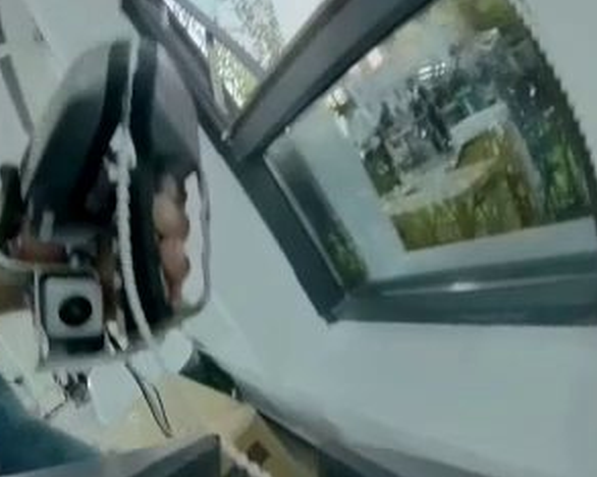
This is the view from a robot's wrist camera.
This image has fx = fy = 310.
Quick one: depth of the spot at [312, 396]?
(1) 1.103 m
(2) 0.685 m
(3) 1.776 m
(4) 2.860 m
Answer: (2) 0.685 m
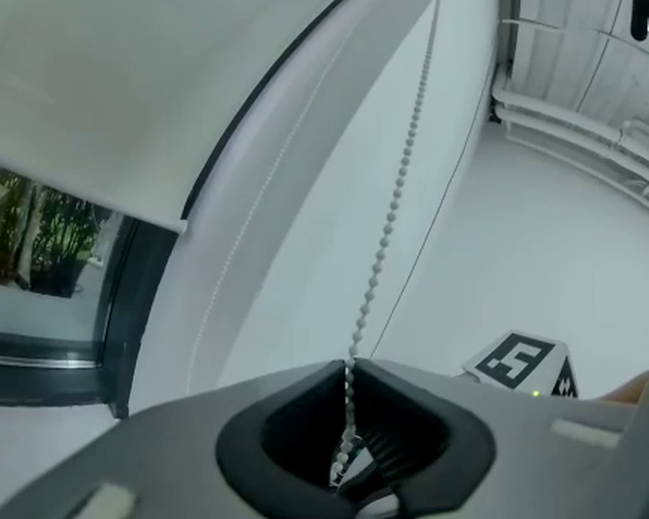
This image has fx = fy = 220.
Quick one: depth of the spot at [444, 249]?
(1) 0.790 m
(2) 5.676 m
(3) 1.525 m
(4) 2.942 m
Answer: (3) 1.525 m
